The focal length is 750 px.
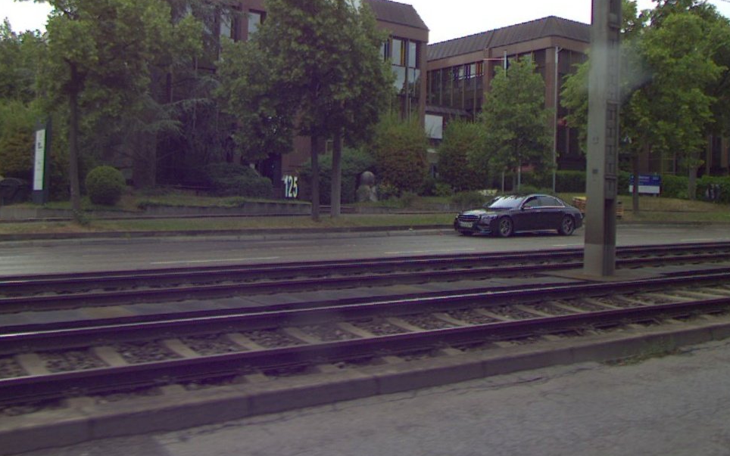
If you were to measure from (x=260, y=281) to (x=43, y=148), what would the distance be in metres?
17.6

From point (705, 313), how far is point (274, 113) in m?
18.3

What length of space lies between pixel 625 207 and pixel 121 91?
25.6 m

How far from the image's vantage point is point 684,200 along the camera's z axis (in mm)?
44024

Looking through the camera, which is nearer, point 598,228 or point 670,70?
point 598,228

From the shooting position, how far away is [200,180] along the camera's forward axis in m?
35.5

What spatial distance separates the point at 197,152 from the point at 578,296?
3262 centimetres

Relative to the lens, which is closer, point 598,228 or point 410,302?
point 410,302

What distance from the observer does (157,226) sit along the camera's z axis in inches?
855

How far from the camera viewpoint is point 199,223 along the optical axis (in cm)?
2271

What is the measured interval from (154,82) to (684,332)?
26.5 metres

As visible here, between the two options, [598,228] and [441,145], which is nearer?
[598,228]

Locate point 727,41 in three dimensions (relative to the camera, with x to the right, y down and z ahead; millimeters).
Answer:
(18437, -9362, 41018)

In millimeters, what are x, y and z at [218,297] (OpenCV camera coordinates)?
(-1658, 753, 8305)

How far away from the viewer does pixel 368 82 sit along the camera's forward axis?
24.4 m

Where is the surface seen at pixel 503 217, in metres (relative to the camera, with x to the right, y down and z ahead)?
(4.66, -0.39, 26.63)

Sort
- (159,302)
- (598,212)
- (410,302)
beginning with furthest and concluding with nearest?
(598,212) → (410,302) → (159,302)

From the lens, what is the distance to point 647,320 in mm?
7571

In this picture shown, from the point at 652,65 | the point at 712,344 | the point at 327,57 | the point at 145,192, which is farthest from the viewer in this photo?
the point at 652,65

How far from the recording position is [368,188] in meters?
35.1

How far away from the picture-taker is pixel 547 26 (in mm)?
49431

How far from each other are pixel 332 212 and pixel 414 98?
64.0ft

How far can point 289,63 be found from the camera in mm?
24227
